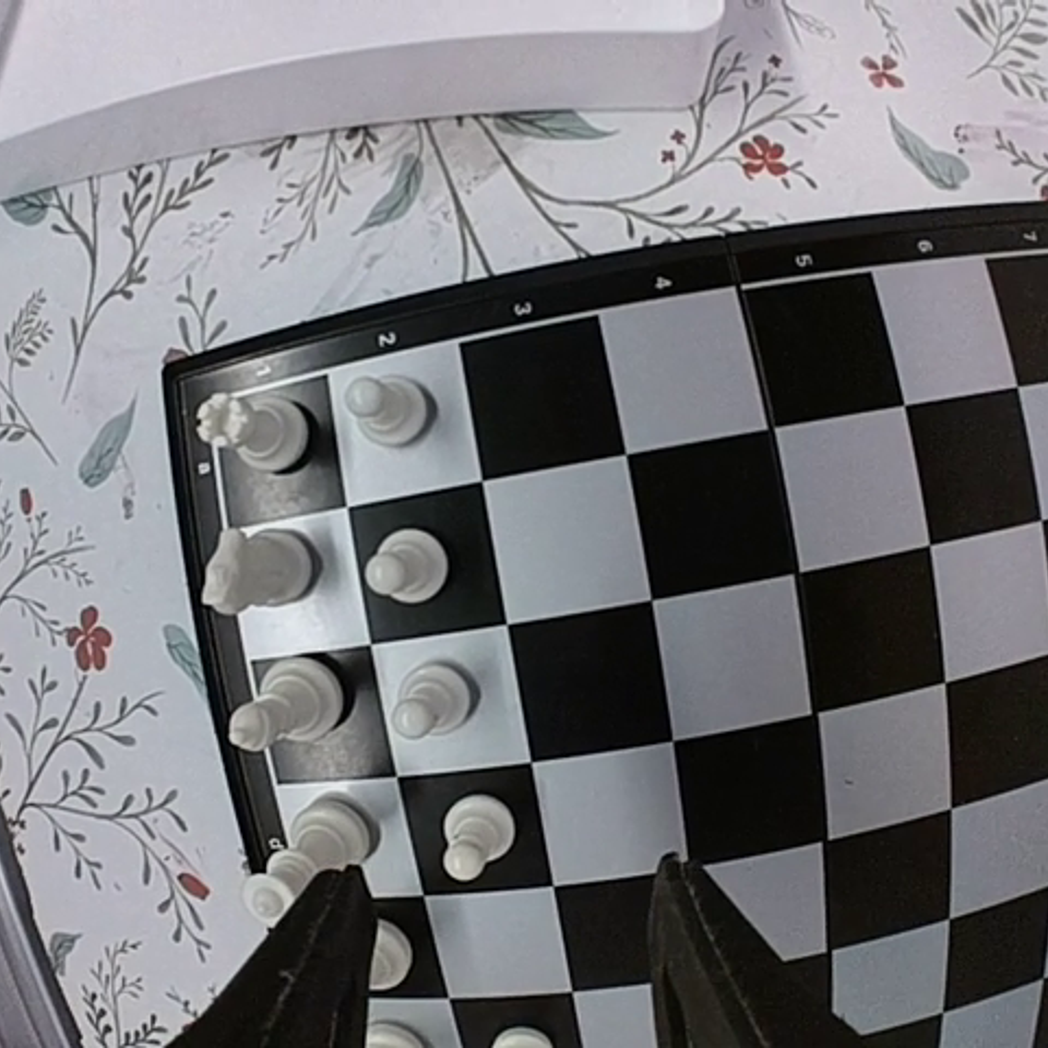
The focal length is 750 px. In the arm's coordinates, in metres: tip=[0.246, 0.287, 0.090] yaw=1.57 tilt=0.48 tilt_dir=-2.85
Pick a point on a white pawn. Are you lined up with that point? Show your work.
White pawn: at (481, 830)
Where the gripper would land: (549, 760)
Gap right in the picture ≈ -0.014 m
Gap up in the picture ≈ -0.014 m
Picture right, in the arm's axes = (cos(yaw), sin(yaw)) = (cos(1.57), sin(1.57)) = (0.001, 1.000)
Picture up, in the arm's axes = (-sin(yaw), cos(yaw)) = (-1.000, 0.001)
Move = gap right * picture right + gap up * picture up = -0.014 * (0.001, 1.000) + (-0.014) * (-1.000, 0.001) = (0.014, -0.014) m
Goal = tip + move = (0.246, 0.287) + (0.014, -0.014) = (0.260, 0.273) m
Length of the move = sqrt(0.014^2 + (-0.014)^2) = 0.01980 m
Lined up (within 0.02 m)? 0.01980 < 0.02, so yes
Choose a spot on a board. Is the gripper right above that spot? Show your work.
Board: at (811, 511)
Where the gripper would land: (549, 760)
Gap right in the picture ≈ 0.058 m
Gap up in the picture ≈ 0.053 m
Picture right, in the arm's axes = (cos(yaw), sin(yaw)) = (cos(1.57), sin(1.57)) = (0.001, 1.000)
Picture up, in the arm's axes = (-sin(yaw), cos(yaw)) = (-1.000, 0.001)
Move = gap right * picture right + gap up * picture up = 0.058 * (0.001, 1.000) + 0.053 * (-1.000, 0.001) = (-0.053, 0.058) m
Goal = tip + move = (0.246, 0.287) + (-0.053, 0.058) = (0.193, 0.345) m
Length of the move = sqrt((-0.053)^2 + 0.058^2) = 0.079 m
Lined up (within 0.02 m)? 0.079 >= 0.02, so no
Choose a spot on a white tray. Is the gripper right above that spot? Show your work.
White tray: at (29, 97)
Where the gripper would land: (549, 760)
Gap right in the picture ≈ -0.180 m
Gap up in the picture ≈ 0.213 m
Picture right, in the arm's axes = (cos(yaw), sin(yaw)) = (cos(1.57), sin(1.57)) = (0.001, 1.000)
Picture up, in the arm's axes = (-sin(yaw), cos(yaw)) = (-1.000, 0.001)
Move = gap right * picture right + gap up * picture up = -0.180 * (0.001, 1.000) + 0.213 * (-1.000, 0.001) = (-0.213, -0.180) m
Goal = tip + move = (0.246, 0.287) + (-0.213, -0.180) = (0.033, 0.107) m
Length of the move = sqrt((-0.213)^2 + (-0.180)^2) = 0.279 m
Lined up (within 0.02 m)? 0.279 >= 0.02, so no
